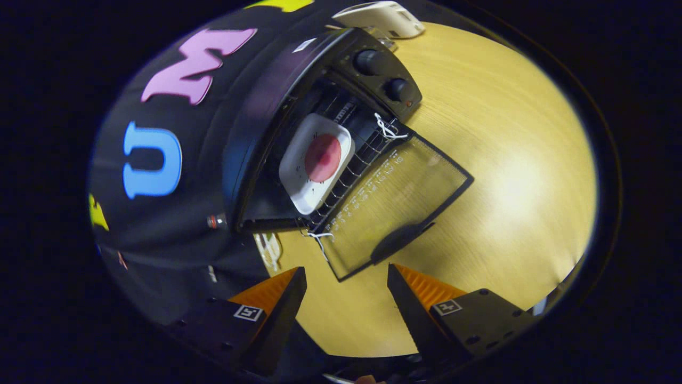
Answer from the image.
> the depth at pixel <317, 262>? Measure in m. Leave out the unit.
0.348
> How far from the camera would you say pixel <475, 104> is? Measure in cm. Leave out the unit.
17.6
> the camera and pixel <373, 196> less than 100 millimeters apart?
no
